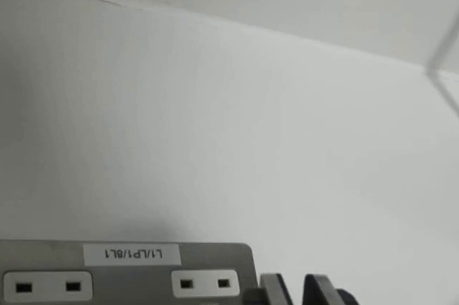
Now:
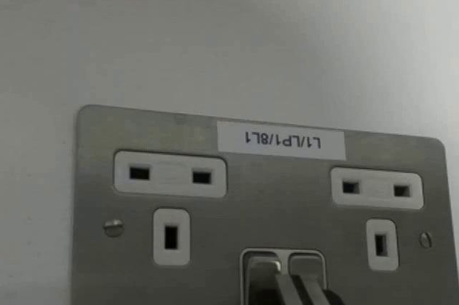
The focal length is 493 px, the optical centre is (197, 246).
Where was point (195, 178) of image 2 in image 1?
[68, 287]
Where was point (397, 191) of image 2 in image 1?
[220, 283]
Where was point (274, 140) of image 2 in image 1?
[127, 254]
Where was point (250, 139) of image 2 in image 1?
[109, 255]
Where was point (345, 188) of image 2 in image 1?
[182, 285]
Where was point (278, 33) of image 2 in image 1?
[125, 176]
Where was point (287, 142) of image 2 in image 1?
[137, 255]
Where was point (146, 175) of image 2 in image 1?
[29, 289]
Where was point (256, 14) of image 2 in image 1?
[108, 164]
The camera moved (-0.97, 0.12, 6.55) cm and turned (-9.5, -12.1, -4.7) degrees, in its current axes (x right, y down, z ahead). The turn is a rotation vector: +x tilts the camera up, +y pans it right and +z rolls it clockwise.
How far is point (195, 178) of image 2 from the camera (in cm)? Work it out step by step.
In image 1: (68, 287)
Lens distortion: small
With the camera's turn undone = (68, 287) rotated by (9.5, 12.1, 4.7) degrees = (175, 199)
Shift in y = 199 − 178 = 21 px
Pixels from centre = 199 − 246 = -47 px
Depth = (focal length × move down − pixels from centre × move ahead) ÷ shift = (493 × 0.12 − (-47) × 6.55) ÷ 21 = (59.16 − (-307.85)) ÷ 21 = 367.01 ÷ 21 = 17.5 cm
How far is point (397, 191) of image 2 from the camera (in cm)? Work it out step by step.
In image 1: (220, 283)
Lens distortion: small
With the camera's turn undone = (220, 283) rotated by (9.5, 12.1, 4.7) degrees = (327, 207)
Shift in x = 327 − 397 = -70 px
Pixels from centre = 327 − 197 = 130 px
Depth = (focal length × move right − pixels from centre × move ahead) ÷ shift = (493 × (-0.97) − 130 × 6.55) ÷ (-70) = (-478.21 − 851.5) ÷ (-70) = -1329.71 ÷ (-70) = 19.0 cm
